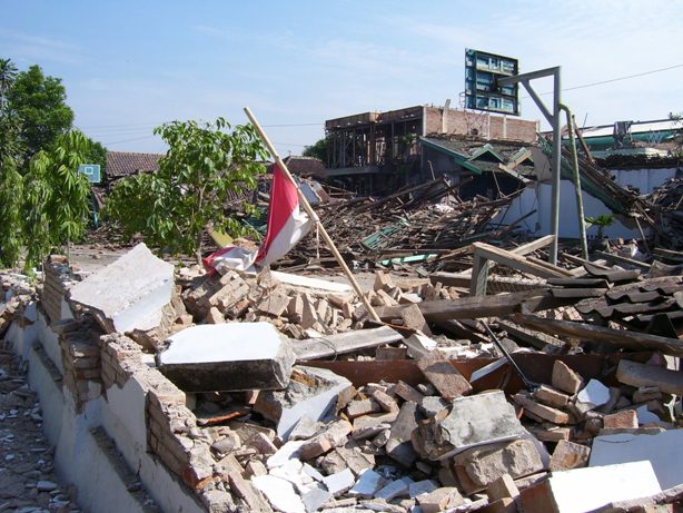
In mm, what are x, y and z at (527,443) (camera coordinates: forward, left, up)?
(3918, -1058, -1061)

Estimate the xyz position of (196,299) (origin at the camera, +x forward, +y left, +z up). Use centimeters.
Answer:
(696, 146, -44)

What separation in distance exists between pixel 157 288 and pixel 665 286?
4204 mm

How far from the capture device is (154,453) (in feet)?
14.4

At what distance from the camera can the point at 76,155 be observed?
10.0 meters

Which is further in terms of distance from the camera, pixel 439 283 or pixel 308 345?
pixel 439 283

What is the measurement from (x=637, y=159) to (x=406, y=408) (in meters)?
17.8

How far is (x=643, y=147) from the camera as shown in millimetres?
23312

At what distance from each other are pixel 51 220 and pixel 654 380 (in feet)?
29.0

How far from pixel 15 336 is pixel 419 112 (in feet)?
85.3

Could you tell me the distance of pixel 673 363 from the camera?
15.7 ft

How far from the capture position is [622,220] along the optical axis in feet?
57.0

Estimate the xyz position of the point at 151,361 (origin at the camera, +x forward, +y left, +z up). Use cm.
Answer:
(521, 143, -79)

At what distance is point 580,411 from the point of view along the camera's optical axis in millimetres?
4465

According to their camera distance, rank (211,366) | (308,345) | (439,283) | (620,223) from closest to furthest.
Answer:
(211,366) < (308,345) < (439,283) < (620,223)

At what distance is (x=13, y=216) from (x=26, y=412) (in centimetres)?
443

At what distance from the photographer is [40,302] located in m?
8.76

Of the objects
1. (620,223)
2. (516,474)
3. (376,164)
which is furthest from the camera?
(376,164)

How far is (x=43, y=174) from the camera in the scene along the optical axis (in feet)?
33.0

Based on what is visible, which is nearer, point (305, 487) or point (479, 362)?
point (305, 487)

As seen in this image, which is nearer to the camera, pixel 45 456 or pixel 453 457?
pixel 453 457

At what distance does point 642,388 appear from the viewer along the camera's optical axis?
454cm

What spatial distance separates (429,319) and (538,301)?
136 centimetres
